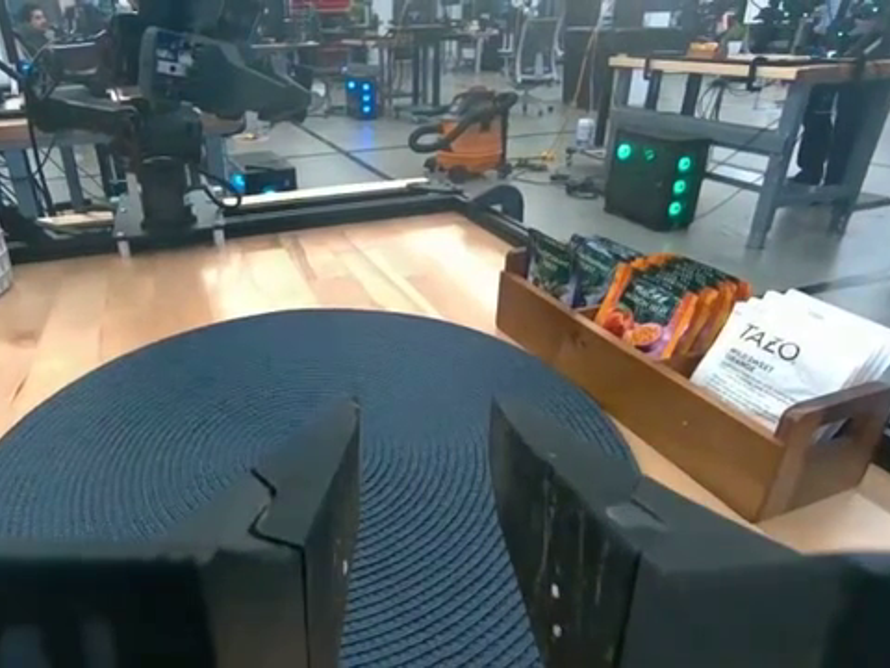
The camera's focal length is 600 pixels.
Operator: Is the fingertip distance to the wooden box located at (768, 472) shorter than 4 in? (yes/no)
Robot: No.
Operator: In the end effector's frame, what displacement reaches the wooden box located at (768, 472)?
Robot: Right by 7.4 in, down by 4.3 in and forward by 6.0 in.
